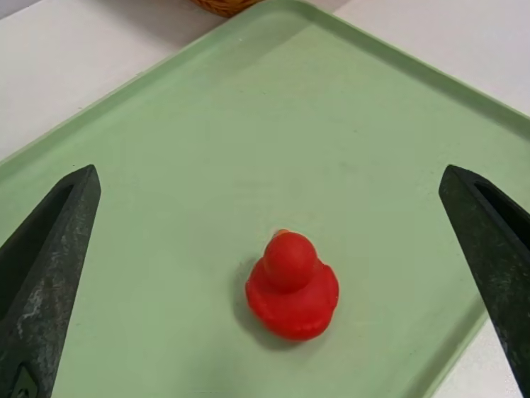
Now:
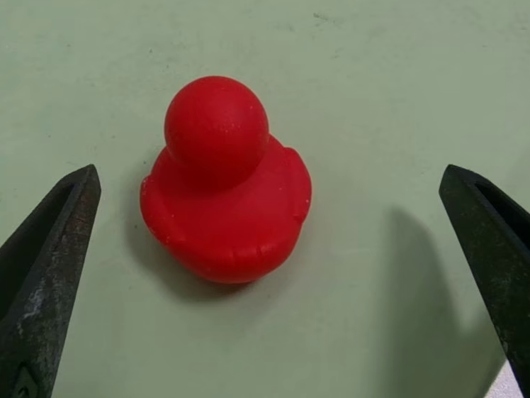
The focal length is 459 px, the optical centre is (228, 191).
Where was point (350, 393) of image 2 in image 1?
out of view
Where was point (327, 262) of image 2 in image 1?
[347, 330]
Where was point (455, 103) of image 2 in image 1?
[428, 229]
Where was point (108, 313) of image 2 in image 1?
[225, 355]
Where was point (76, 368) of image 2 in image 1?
[211, 384]
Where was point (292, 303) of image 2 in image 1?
[327, 353]
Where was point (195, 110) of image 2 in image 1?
[281, 253]
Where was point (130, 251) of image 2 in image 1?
[235, 319]
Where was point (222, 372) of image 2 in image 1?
[289, 390]
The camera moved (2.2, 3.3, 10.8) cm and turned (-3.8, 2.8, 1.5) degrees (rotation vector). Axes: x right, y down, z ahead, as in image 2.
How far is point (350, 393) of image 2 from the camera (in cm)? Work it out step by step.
Match in image 1: out of view, so can't triangulate
Depth by eye ≈ 11.4 cm
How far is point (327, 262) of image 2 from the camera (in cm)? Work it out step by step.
Match in image 1: (347, 330)
Lens distortion: small
With the camera's turn undone = (347, 330) rotated by (3.8, -2.8, -1.5) degrees = (325, 293)
Parallax in y = 293 - 262 = 31 px
Pixels from centre = 293 - 191 = 102 px
Depth = (focal length · move down - pixels from centre · move ahead) / parallax = (459 · 3.3 - 102 · 10.8) / 31 = (1514.7 - 1101.6) / 31 = 413.1 / 31 = 13.3 cm
